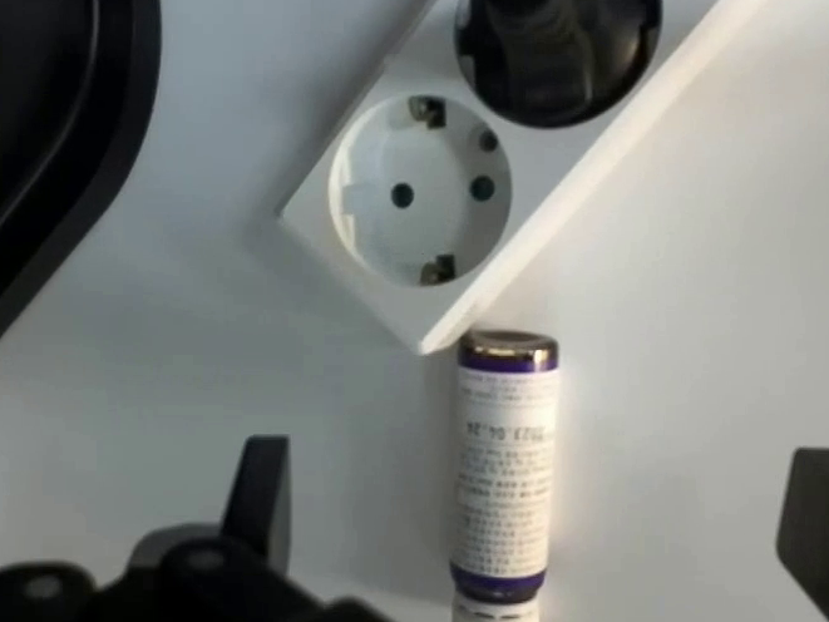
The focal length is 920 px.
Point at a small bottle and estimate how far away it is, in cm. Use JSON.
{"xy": [504, 477], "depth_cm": 21.4}
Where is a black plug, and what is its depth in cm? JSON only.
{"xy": [557, 31], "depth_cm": 15.0}
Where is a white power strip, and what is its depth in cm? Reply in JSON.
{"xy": [427, 196], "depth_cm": 20.7}
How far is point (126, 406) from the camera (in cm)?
27.2
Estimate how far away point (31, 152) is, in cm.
25.1
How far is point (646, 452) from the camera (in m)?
0.221
